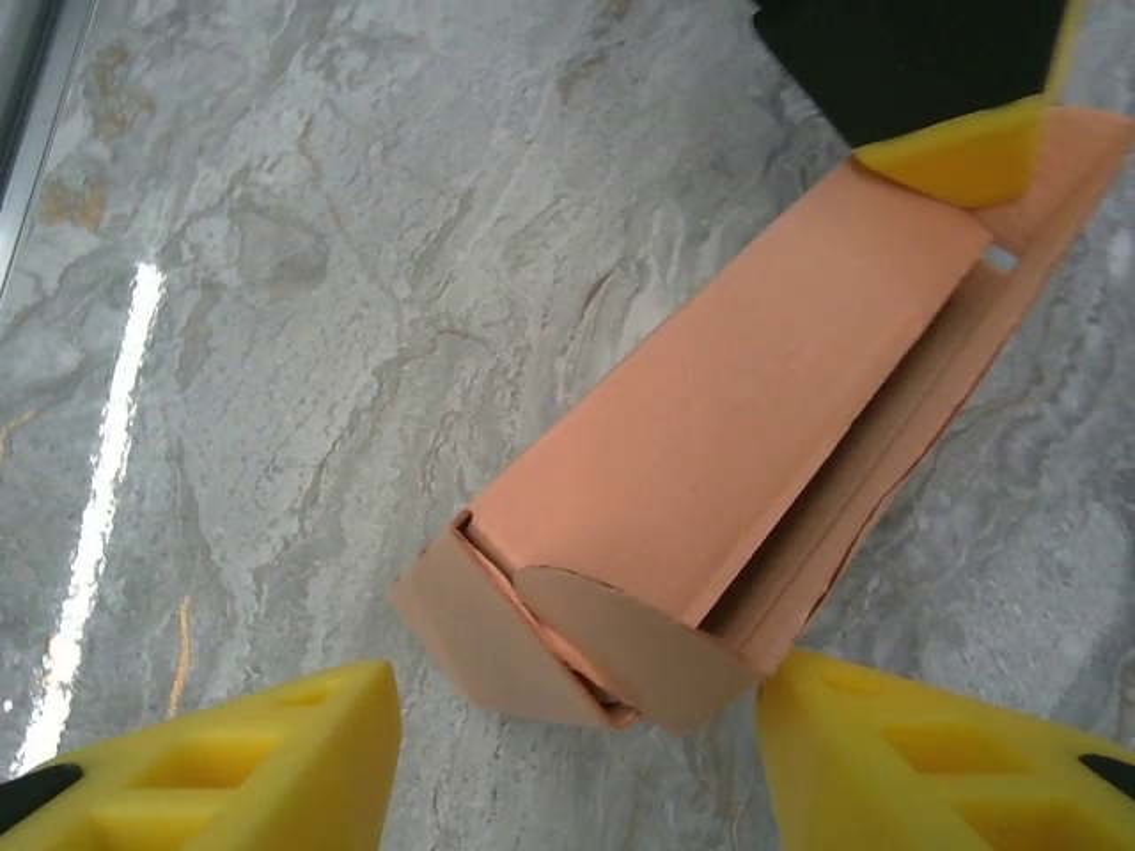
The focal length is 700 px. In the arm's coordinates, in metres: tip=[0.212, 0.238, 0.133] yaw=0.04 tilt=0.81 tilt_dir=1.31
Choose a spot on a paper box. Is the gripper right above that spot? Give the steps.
Paper box: pixel (644, 566)
Where the gripper would land: (458, 672)
Gap right in the image ≈ 0.008 m
Gap up in the image ≈ 0.017 m
Image right, in the arm's axes = (cos(yaw), sin(yaw)) = (cos(0.04), sin(0.04)) = (0.999, 0.040)
Image up, in the arm's axes = (-sin(yaw), cos(yaw)) = (-0.040, 0.999)
Move = gap right × image right + gap up × image up = 0.008 × (0.999, 0.040) + 0.017 × (-0.040, 0.999) = (0.007, 0.017) m
Target = tip + move = (0.212, 0.238) + (0.007, 0.017) = (0.219, 0.255) m
Length of the move = √(0.007² + 0.017²) = 0.018 m
Lined up (within 0.02 m)? 0.018 < 0.02, so yes
